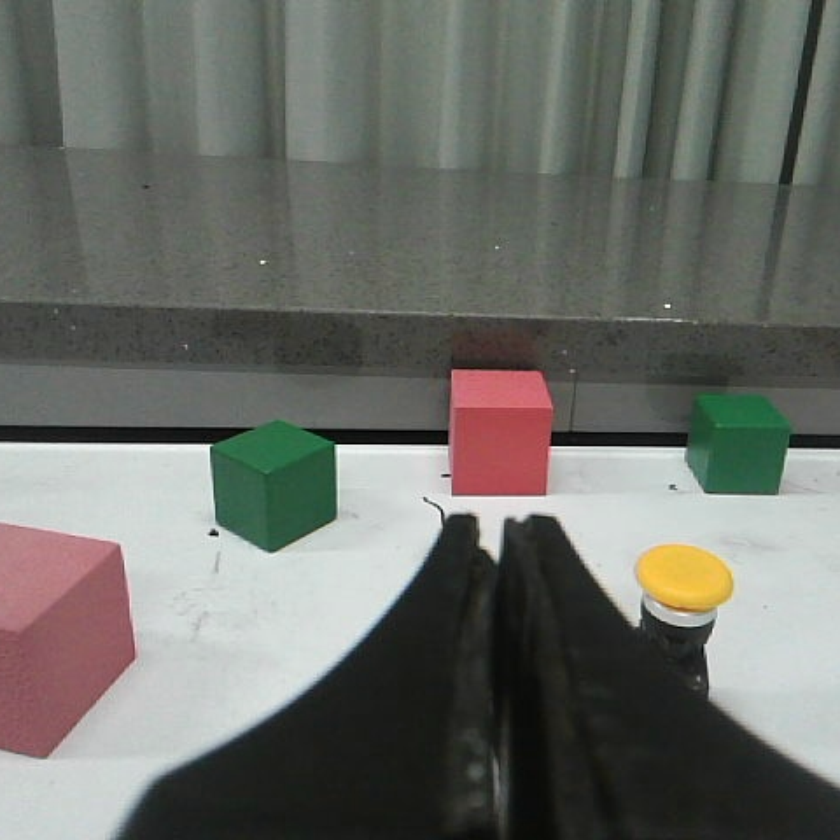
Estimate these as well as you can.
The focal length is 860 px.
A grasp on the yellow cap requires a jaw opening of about 36 mm.
